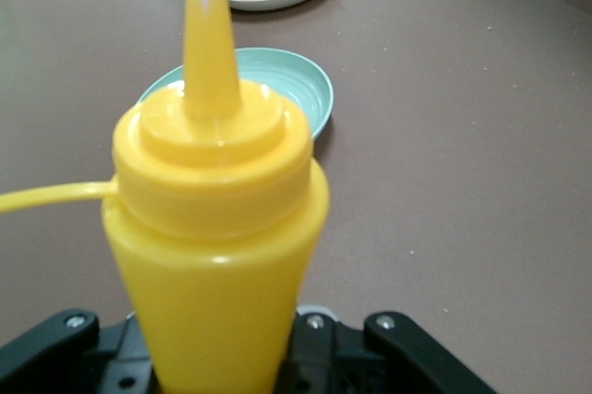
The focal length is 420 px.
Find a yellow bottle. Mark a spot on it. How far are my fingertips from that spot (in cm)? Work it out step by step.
Where the fingertips would meet: pixel (240, 289), depth ~ 16.4 cm
Yellow bottle: pixel (214, 221), depth ~ 7.0 cm
Forward = object depth - fingertip depth = 7.0 - 16.4 = -9.4 cm
Right of the fingertips ~ 0.2 cm
Down from the fingertips ~ -4.6 cm
Distance = sqrt(forward**2 + right**2 + down**2) = sqrt((-9.4)**2 + 0.2**2 + (-4.6)**2) = 10.5 cm
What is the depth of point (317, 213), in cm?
7.8
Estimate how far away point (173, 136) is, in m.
0.071
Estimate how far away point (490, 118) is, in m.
0.374
